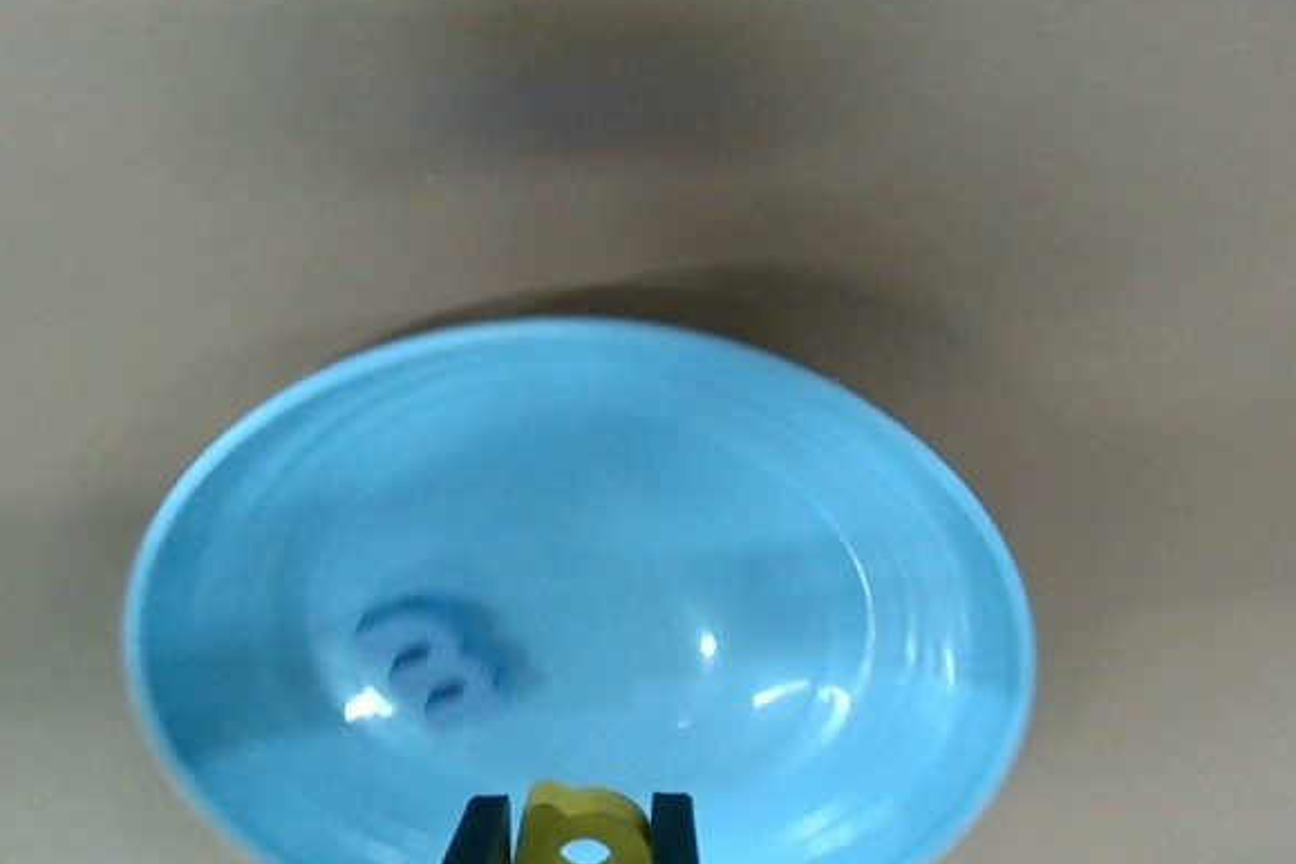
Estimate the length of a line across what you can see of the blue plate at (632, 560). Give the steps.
Actual size ≈ 18.5 cm
Opposite edges: (129, 594), (1032, 642)
Apparent size = √((1032 − 129)² + (642 − 594)²) = 904 px
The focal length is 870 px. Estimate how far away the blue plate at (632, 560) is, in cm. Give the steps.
Depth = focal length × actual size ÷ apparent size = 870 × 18.5 ÷ 904 = 17.8 cm
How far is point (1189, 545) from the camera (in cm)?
19.7
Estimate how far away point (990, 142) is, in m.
0.15
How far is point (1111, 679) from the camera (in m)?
0.22
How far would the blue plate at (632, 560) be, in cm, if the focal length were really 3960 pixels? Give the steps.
Depth = focal length × actual size ÷ apparent size = 3960 × 18.5 ÷ 904 = 81.0 cm
